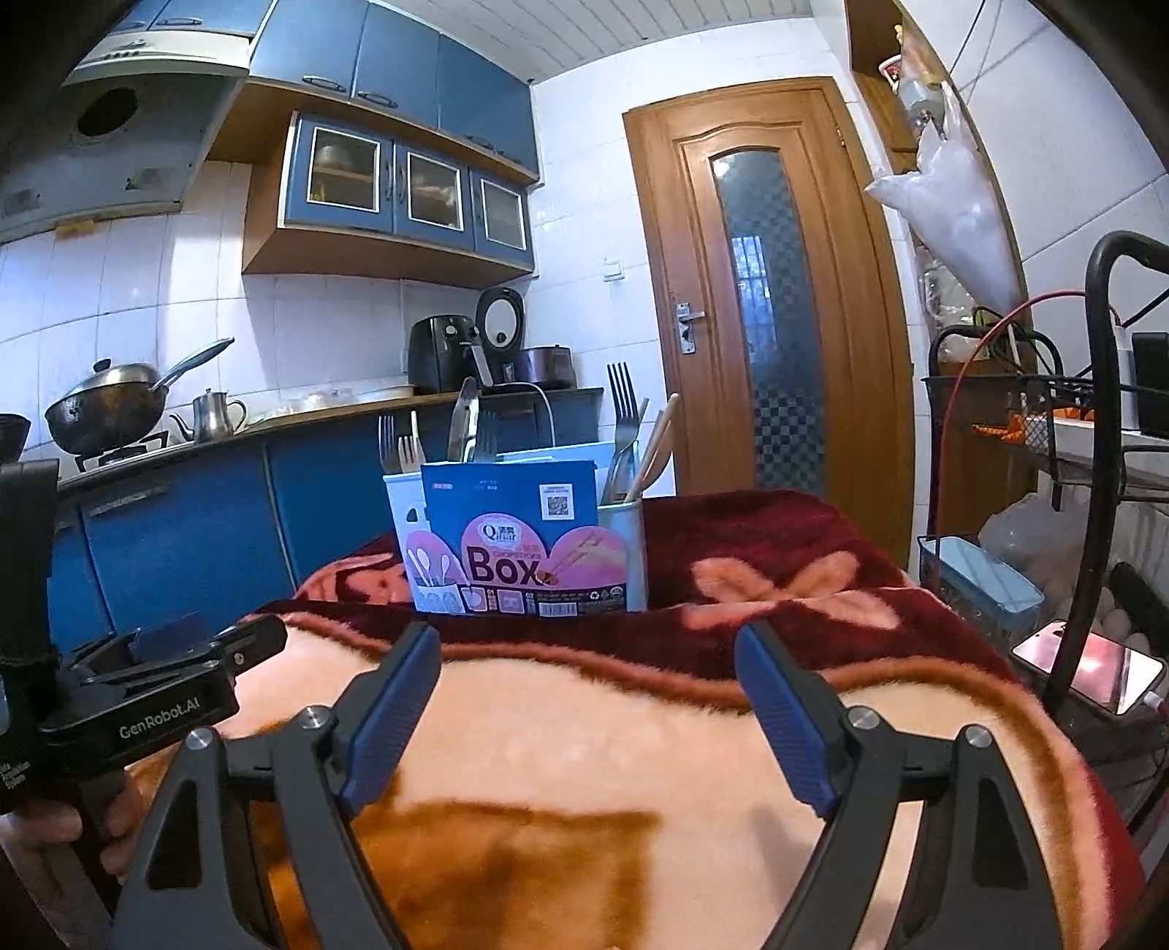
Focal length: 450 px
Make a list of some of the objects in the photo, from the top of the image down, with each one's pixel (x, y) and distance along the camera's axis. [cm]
- black air fryer: [439, 360], 125.2 cm
- metal fork: [625, 401], 31.5 cm
- metal knife: [461, 419], 35.6 cm
- metal fork: [485, 450], 35.6 cm
- metal fork: [410, 456], 35.4 cm
- wooden utensil: [654, 460], 27.8 cm
- light blue plastic container: [405, 493], 31.5 cm

